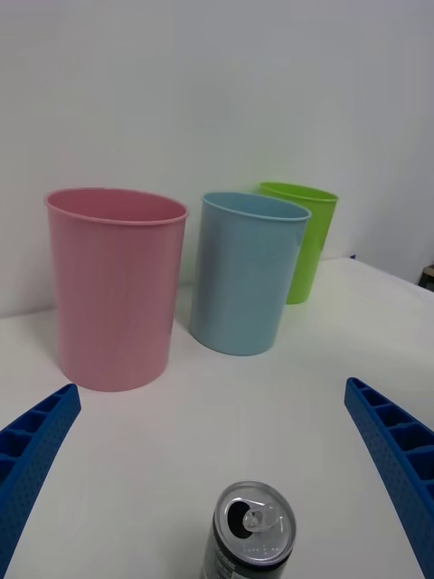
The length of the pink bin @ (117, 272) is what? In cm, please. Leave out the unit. 27.2
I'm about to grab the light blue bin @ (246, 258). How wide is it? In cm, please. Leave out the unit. 14.3
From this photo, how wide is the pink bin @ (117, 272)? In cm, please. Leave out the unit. 14.2
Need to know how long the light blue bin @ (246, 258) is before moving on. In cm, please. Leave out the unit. 26.7
